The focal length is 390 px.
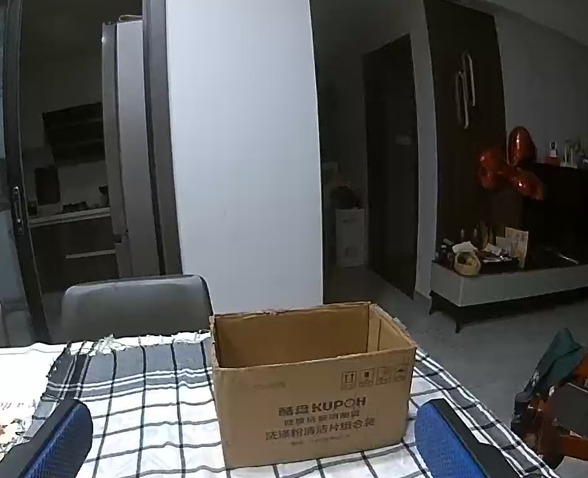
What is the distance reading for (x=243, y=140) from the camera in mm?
1517

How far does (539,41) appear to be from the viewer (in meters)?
2.598

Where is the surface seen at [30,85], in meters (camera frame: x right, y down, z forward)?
(-2.454, -1.586, 2.955)

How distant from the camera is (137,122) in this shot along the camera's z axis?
1.521 metres

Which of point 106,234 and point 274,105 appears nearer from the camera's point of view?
point 274,105

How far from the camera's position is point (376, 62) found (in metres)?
3.288

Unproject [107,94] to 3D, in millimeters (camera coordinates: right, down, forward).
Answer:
(-832, -692, 1583)

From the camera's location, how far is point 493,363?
6.503 feet

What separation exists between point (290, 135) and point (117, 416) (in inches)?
50.45

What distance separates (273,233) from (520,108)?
95.01 inches

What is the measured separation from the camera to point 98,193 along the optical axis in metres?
3.460

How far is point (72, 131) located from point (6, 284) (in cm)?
229.0

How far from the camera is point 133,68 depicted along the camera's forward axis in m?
1.490

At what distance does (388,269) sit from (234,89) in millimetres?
2448

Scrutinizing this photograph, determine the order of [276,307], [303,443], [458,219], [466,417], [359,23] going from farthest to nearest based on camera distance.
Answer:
[359,23]
[458,219]
[276,307]
[466,417]
[303,443]

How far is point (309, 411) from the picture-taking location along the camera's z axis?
1.351ft

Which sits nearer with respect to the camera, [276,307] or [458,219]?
[276,307]

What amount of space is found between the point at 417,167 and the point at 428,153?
208mm

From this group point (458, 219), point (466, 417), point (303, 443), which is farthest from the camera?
point (458, 219)

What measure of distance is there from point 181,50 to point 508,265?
2.380 m

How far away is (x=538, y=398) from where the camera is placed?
58.5 centimetres

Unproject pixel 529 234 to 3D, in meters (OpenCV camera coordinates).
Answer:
(1.718, -0.087, 2.495)
